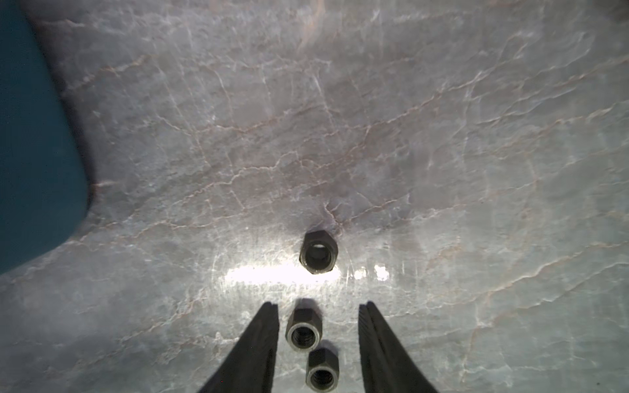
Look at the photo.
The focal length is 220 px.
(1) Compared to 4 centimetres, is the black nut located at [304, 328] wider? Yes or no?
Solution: no
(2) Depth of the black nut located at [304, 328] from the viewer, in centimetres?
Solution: 14.2
